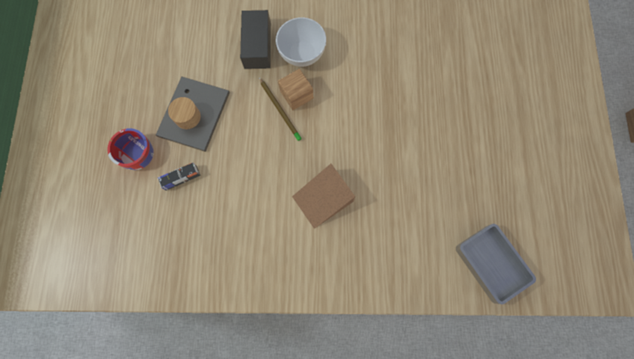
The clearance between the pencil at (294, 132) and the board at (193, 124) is 5.5 cm.
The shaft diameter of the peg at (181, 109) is 4.5 cm.
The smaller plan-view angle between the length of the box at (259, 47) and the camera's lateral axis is 89 deg.
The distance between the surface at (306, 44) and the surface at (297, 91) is 11.8 cm.
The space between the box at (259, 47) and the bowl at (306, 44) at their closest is 1.5 cm.
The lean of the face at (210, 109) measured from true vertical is 90 deg.
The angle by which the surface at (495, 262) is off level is 0 deg.
